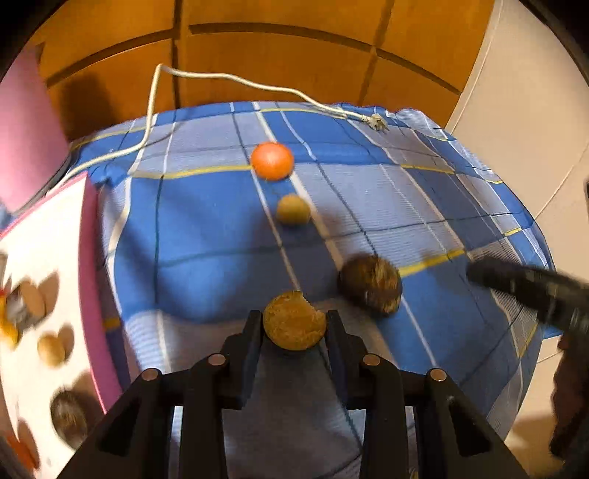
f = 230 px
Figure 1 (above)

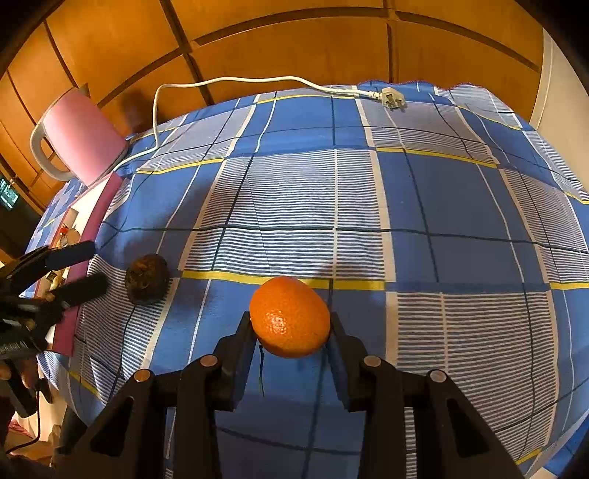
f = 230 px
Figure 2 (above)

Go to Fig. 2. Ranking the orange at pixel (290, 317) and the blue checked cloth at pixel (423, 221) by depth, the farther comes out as the blue checked cloth.
